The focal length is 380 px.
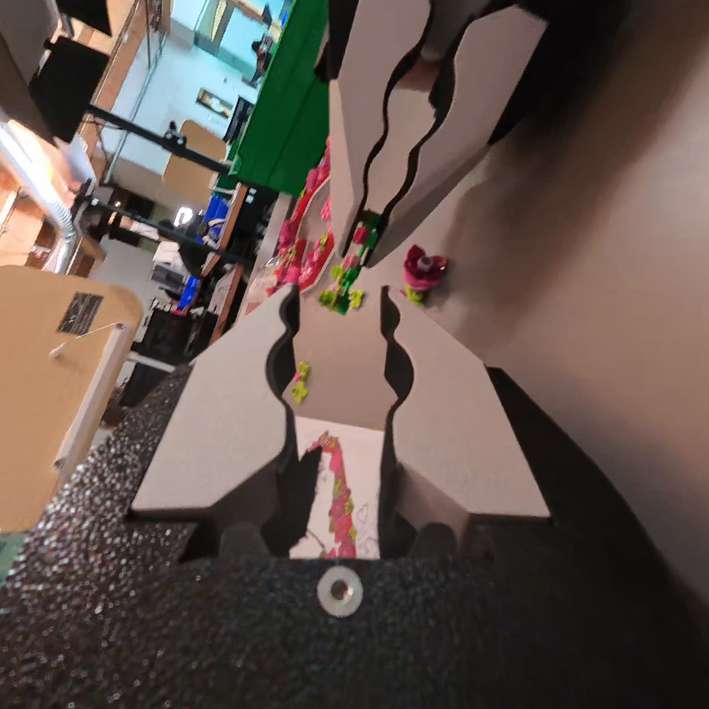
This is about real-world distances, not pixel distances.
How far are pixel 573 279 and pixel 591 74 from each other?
0.087 metres

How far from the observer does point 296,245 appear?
0.410 m

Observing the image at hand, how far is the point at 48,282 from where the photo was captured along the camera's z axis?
1.784ft

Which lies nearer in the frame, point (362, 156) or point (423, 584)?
point (423, 584)

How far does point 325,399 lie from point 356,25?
7.90 inches

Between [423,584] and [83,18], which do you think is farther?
[83,18]

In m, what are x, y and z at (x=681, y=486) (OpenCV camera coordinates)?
(0.072, 0.028, 0.091)

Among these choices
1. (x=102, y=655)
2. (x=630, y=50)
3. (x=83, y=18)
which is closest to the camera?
(x=102, y=655)

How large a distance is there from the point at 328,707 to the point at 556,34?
18.4 cm

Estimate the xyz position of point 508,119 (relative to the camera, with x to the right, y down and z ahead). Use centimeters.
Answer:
(5.6, -8.6, 13.5)

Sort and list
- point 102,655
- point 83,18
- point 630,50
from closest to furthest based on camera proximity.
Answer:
1. point 102,655
2. point 630,50
3. point 83,18

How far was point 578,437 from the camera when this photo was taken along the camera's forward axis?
11.3 cm

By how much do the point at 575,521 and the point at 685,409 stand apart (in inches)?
2.02

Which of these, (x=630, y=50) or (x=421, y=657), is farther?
(x=630, y=50)

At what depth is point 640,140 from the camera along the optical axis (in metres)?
0.119

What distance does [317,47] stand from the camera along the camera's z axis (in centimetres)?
39.0

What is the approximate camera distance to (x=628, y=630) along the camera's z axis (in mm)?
54

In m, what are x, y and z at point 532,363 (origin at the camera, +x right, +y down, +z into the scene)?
(0.059, 0.002, 0.131)

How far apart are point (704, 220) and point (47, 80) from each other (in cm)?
82.1

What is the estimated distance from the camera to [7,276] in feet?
1.740

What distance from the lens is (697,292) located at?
0.097 m

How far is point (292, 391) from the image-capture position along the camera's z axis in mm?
304

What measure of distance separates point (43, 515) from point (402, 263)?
0.200 m
